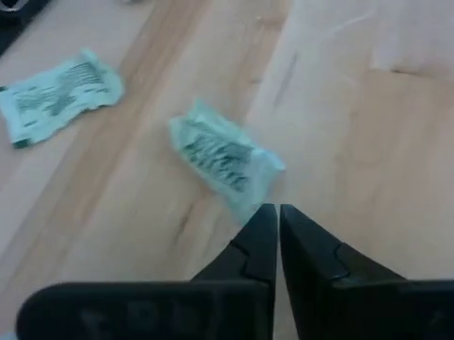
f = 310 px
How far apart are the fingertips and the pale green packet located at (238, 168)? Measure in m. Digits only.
0.026
